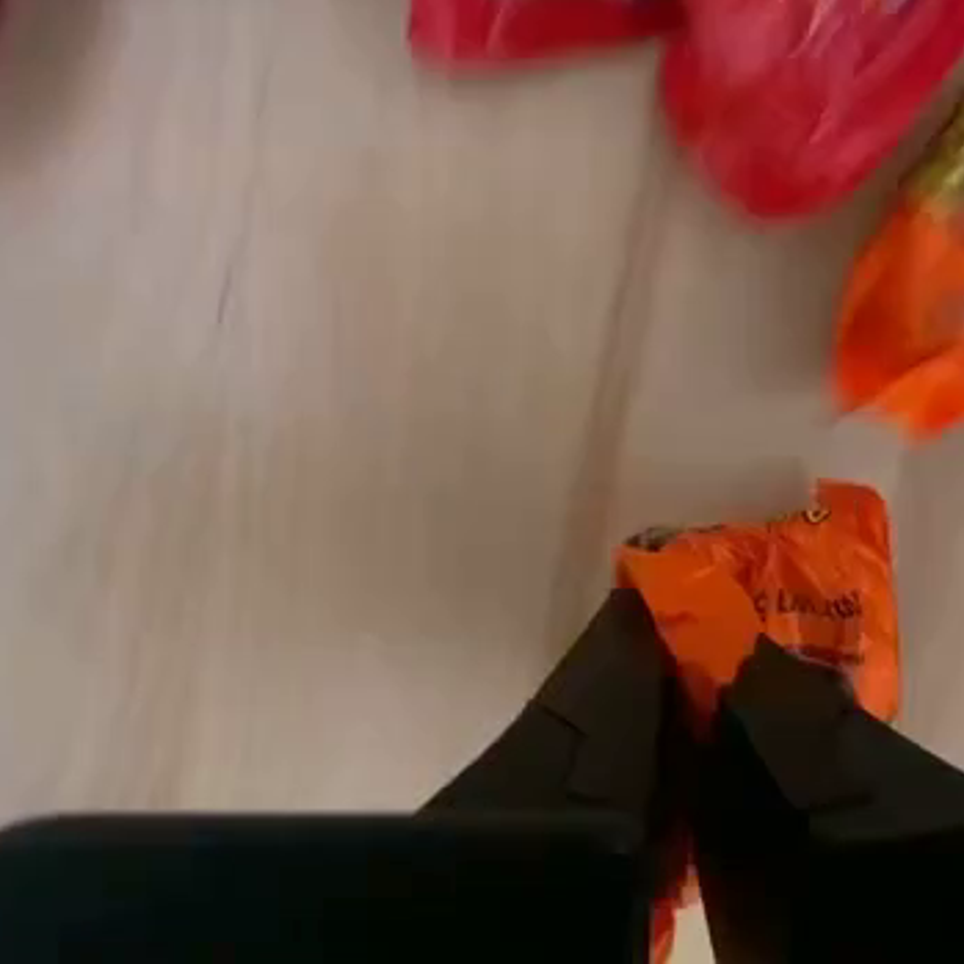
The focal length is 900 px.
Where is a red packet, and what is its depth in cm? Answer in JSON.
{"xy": [493, 15], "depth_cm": 10.2}
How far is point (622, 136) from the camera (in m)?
0.115
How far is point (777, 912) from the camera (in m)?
0.065
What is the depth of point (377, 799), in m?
0.129
